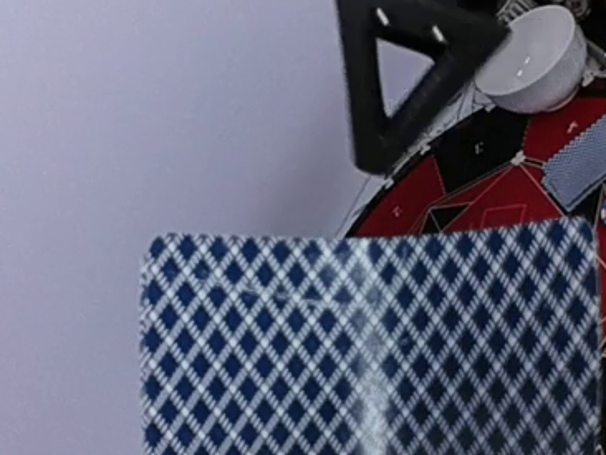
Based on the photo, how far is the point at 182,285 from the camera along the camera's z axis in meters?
0.065

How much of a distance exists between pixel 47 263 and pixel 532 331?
57.3 centimetres

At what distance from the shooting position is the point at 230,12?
617mm

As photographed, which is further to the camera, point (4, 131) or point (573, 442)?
point (4, 131)

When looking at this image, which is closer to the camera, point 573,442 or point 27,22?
point 573,442

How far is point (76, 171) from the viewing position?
0.558 meters

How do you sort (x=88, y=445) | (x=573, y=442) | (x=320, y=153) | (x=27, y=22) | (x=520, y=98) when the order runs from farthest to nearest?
(x=320, y=153) → (x=88, y=445) → (x=27, y=22) → (x=520, y=98) → (x=573, y=442)

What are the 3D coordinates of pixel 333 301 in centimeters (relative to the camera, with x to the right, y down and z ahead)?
(0.3, 0.8, 6.3)

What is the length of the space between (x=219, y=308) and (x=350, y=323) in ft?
0.049

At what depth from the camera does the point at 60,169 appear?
21.64 inches

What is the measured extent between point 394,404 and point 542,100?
1.577ft

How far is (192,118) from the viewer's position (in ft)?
2.000

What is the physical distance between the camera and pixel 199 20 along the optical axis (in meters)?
0.602

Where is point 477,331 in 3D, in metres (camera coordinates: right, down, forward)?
(0.019, 0.012, 0.060)

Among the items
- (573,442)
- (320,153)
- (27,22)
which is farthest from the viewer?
(320,153)

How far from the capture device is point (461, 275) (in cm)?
6.1

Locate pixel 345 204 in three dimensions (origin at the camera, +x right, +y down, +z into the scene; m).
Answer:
(0.053, -0.029, 0.706)

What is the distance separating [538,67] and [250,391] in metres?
0.478

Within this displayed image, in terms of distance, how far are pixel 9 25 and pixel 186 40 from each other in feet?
0.650

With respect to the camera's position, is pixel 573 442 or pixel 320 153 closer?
pixel 573 442

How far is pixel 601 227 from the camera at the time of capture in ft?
1.274

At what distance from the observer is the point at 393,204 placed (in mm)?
638
